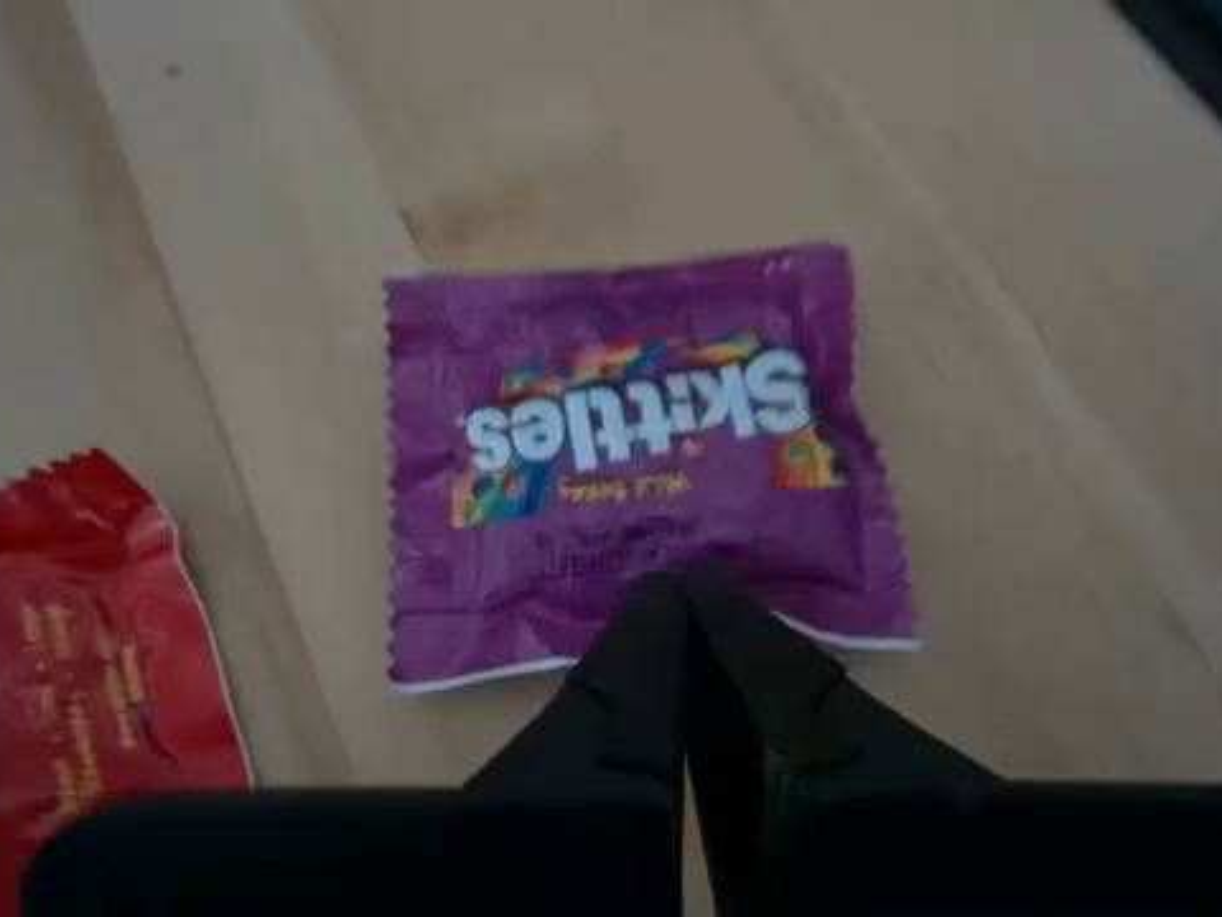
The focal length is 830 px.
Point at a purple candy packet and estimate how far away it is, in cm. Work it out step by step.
Location: (637, 459)
Opposite edges: (389, 487), (876, 444)
Apparent span = sqrt((876 - 389)^2 + (487 - 444)^2) = 489 px
Real span: about 8.0 cm
Depth = focal length * real span / apparent span = 830 * 8.0 / 489 = 13.6 cm
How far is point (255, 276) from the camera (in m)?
0.159
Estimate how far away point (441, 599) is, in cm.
13.0
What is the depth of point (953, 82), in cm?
16.4
